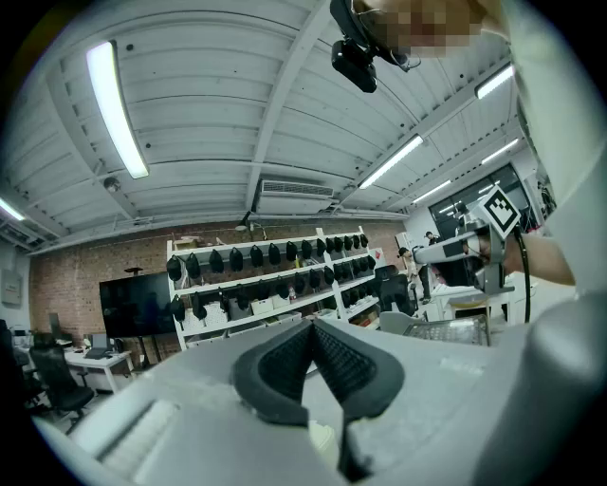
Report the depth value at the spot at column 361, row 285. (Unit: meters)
approximately 2.233m

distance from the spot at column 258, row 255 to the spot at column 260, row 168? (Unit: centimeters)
approximately 106.4cm

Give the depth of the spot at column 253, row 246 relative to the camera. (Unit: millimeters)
approximately 1643mm

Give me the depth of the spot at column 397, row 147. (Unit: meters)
approximately 1.683m

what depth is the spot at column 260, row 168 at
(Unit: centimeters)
approximately 157.6cm

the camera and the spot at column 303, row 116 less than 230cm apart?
yes

